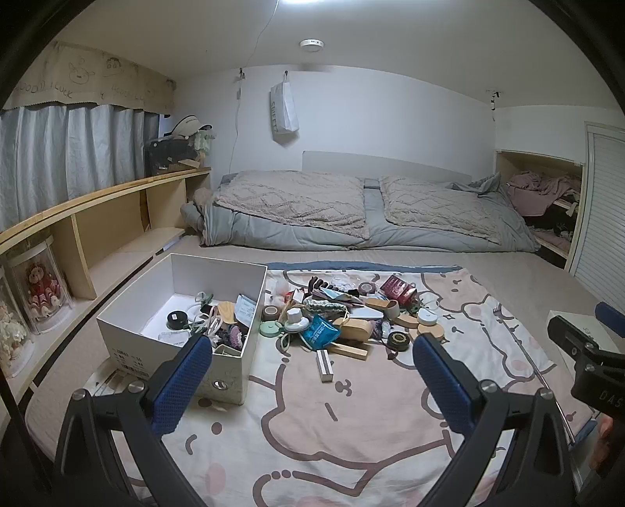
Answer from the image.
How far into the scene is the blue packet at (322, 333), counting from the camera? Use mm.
455 mm
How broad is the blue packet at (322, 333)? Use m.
0.055 m
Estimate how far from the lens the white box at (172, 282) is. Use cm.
56.2 cm
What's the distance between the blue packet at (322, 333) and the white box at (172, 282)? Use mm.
414 mm
